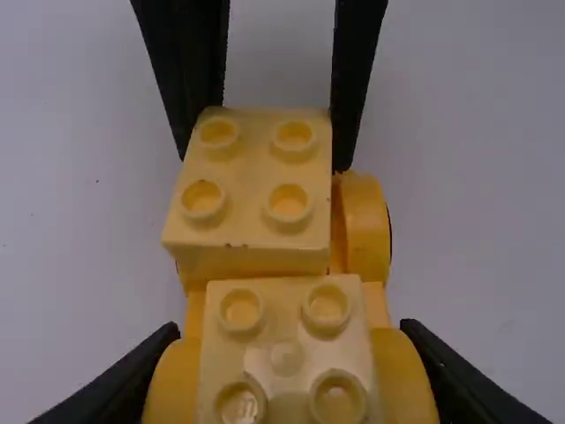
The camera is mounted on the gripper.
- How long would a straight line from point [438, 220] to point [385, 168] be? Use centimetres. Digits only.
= 3.0
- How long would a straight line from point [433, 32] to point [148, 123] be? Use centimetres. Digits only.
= 16.5
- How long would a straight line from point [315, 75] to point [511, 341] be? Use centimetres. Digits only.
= 14.2
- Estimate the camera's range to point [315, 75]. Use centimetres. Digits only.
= 17.5
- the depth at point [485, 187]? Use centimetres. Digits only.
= 13.3
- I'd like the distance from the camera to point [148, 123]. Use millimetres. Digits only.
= 157
